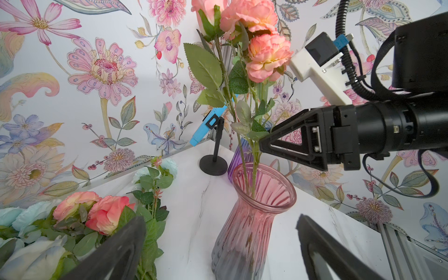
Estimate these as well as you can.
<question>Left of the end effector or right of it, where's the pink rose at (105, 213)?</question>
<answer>left</answer>
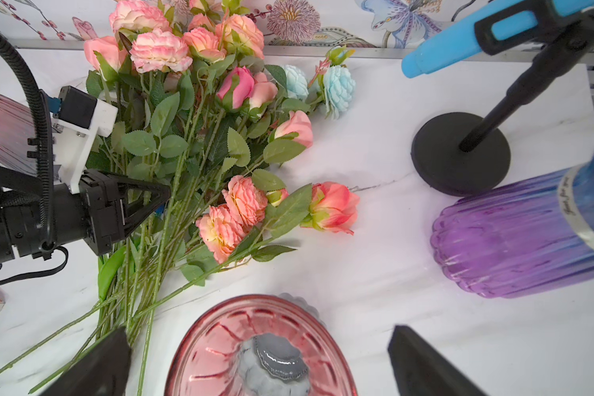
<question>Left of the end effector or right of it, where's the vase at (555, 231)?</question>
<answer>right</answer>
